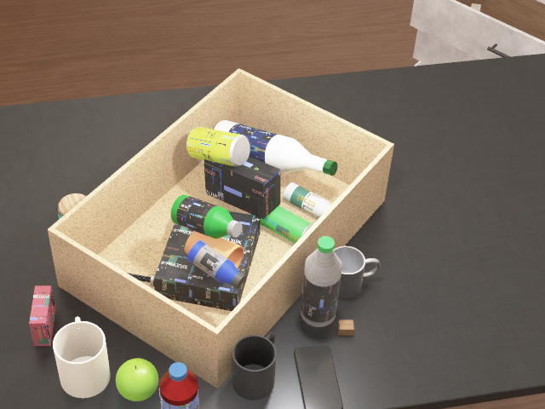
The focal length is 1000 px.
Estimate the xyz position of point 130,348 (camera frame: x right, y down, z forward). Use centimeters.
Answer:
(-26.9, 27.3, 190.3)

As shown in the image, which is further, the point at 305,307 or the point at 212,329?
the point at 305,307

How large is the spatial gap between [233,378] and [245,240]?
0.312m

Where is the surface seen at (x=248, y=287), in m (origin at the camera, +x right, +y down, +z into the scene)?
(-0.049, 0.167, 2.009)

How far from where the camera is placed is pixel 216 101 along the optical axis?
2.183m

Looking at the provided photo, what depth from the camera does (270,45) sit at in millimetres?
3852

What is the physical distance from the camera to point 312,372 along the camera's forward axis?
1870mm

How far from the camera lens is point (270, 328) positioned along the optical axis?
1.943 m

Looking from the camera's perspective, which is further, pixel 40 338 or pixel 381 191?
pixel 381 191

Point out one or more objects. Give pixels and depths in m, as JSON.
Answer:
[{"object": "mug", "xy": [81, 348], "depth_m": 1.862}, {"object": "bottle", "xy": [215, 264], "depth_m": 1.846}]

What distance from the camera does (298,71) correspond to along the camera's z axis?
375.3cm

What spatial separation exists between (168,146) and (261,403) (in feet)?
1.920

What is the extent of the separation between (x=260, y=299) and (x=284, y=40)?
2.208m

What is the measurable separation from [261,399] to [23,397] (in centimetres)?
43.2

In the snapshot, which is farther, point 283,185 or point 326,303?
point 283,185

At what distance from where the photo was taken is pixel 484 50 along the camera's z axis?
3009 mm

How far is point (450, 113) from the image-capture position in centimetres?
239.8

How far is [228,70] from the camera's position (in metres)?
3.741
